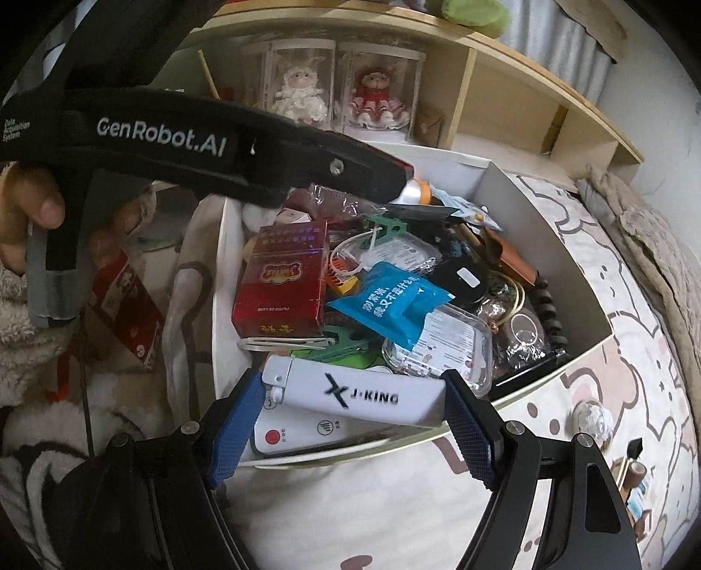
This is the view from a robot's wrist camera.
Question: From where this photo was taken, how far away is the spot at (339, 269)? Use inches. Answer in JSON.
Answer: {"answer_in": 8.4}

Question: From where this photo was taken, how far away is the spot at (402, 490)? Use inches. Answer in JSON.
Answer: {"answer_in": 7.0}

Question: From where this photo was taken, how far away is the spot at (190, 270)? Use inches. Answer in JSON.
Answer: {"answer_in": 11.0}

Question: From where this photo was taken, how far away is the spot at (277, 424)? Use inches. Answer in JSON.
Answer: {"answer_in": 5.3}

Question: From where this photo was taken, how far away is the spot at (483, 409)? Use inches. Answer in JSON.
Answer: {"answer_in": 3.3}

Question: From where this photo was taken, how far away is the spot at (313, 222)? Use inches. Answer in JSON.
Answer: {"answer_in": 7.9}

